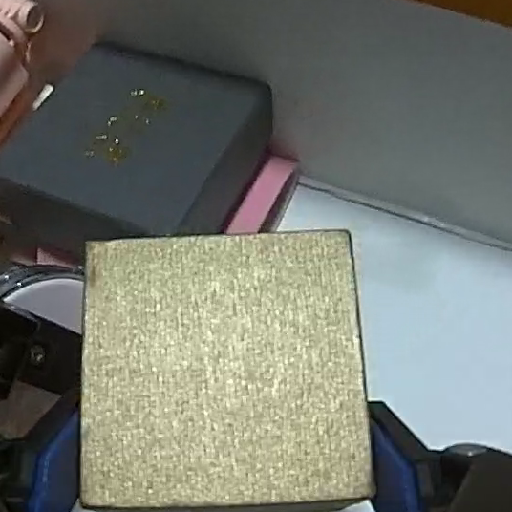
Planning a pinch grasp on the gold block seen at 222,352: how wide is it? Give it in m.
0.052m
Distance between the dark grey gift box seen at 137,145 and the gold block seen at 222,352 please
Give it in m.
0.119m
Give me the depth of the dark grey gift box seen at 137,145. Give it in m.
0.235m
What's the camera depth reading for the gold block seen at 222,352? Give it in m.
0.132m
